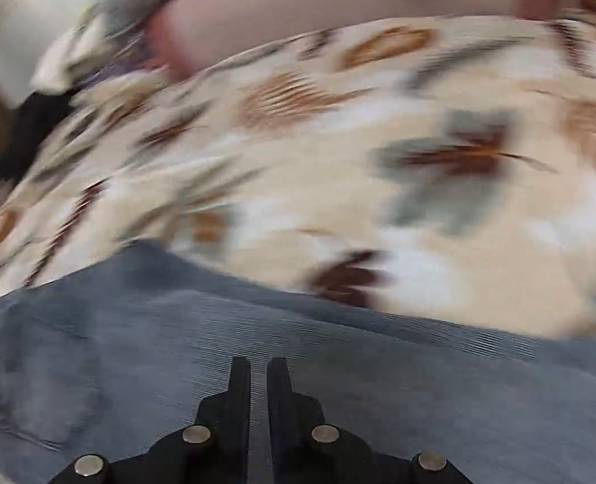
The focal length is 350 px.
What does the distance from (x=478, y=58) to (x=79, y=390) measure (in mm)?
541

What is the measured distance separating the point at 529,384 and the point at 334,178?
0.218 m

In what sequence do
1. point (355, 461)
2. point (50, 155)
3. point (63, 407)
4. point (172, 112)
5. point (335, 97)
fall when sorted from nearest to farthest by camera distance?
point (355, 461), point (63, 407), point (335, 97), point (172, 112), point (50, 155)

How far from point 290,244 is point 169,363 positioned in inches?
4.98

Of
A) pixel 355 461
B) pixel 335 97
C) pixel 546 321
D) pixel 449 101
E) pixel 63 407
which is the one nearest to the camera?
pixel 355 461

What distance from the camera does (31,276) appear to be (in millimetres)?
377

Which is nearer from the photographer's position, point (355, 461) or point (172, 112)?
point (355, 461)

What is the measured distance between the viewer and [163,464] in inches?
2.37

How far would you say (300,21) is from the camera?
20.80 inches

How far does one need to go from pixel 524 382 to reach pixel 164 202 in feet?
1.193

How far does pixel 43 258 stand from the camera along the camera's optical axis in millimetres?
393

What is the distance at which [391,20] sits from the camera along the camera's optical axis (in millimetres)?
481

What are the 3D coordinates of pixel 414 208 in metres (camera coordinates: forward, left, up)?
(0.248, -0.087, 0.026)

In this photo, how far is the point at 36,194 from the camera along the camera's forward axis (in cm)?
52.6

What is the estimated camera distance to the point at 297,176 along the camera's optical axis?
1.025 ft

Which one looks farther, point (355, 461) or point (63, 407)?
point (63, 407)

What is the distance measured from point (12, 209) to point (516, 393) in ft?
2.547

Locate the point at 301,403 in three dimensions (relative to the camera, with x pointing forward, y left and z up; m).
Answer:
(0.091, -0.002, -0.045)

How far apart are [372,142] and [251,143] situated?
13.8 cm

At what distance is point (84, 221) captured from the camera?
0.408 metres

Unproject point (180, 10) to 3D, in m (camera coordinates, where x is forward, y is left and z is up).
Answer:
(0.553, 0.213, 0.472)

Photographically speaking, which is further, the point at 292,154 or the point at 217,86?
the point at 217,86

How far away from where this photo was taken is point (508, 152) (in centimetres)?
24.7
